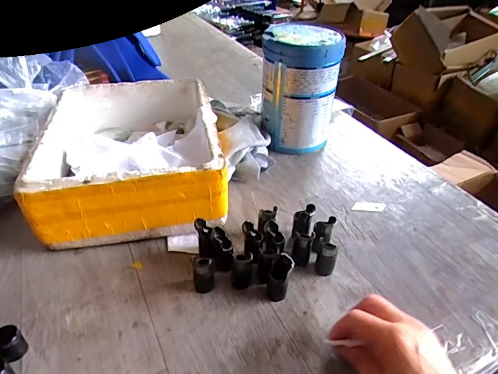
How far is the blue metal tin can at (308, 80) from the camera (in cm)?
63.1
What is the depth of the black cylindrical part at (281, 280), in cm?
39.6
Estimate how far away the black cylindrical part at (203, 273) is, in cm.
39.7
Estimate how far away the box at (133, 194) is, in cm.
54.2
